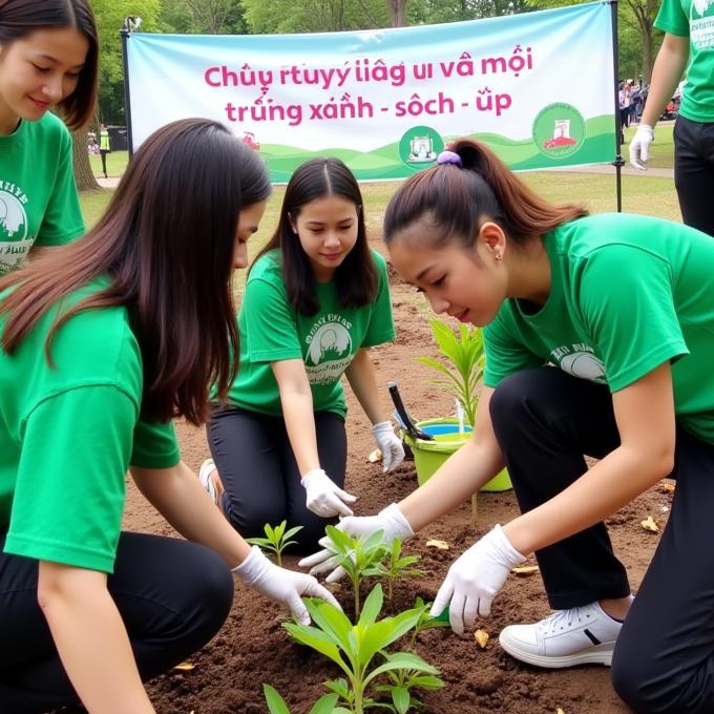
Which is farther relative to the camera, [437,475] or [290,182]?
[290,182]

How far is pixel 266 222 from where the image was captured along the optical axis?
1027cm

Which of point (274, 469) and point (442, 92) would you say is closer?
point (274, 469)

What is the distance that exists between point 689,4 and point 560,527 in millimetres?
2530

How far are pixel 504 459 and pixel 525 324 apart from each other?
0.36 meters

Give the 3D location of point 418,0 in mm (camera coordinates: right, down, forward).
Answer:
(2683, -15558, 39420)

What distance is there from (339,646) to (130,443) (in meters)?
0.53

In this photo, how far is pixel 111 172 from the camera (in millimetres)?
21908

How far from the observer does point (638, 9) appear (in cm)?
2951

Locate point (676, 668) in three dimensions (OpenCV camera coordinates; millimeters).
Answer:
(647, 629, 1910)

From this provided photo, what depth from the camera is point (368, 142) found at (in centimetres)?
668

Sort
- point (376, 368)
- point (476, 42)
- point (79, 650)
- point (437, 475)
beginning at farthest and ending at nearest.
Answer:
1. point (476, 42)
2. point (376, 368)
3. point (437, 475)
4. point (79, 650)

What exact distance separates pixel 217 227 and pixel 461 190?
51 centimetres

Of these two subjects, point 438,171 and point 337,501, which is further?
point 337,501

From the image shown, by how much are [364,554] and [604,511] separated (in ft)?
1.66

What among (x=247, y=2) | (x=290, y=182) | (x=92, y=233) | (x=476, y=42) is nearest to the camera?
(x=92, y=233)

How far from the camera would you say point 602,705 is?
81.7 inches

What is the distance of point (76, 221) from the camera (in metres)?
2.68

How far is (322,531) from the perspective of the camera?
301 cm

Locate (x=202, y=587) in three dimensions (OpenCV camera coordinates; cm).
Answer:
(-30, 44, 181)

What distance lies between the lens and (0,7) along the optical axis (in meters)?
2.09

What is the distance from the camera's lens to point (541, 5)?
82.6 ft

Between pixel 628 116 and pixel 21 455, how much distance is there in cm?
3367
